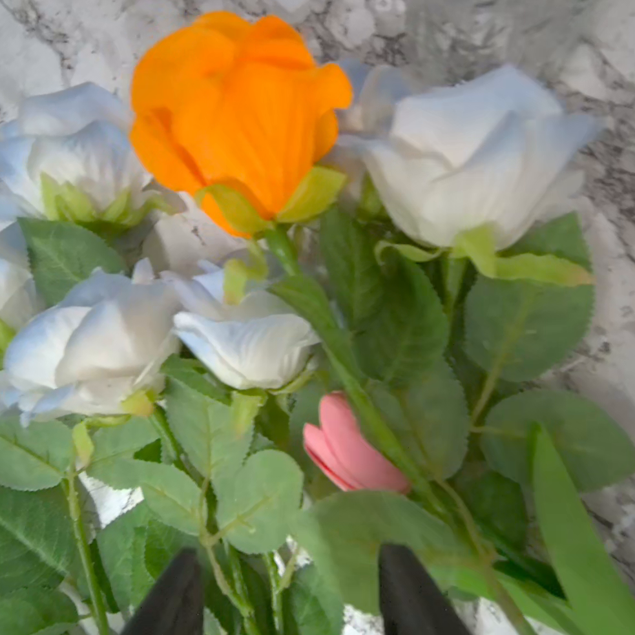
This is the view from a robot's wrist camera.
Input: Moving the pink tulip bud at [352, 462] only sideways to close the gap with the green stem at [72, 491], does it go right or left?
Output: left
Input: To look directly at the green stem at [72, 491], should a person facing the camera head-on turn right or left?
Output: right
